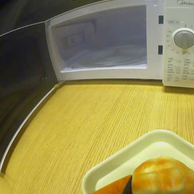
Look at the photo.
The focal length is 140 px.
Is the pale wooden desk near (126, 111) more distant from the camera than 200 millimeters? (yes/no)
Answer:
yes
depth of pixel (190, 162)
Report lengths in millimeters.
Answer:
131
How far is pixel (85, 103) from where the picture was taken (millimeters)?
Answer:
343
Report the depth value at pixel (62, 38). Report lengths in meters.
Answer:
0.40
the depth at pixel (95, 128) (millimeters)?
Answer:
259
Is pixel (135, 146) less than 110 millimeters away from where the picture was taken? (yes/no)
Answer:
no
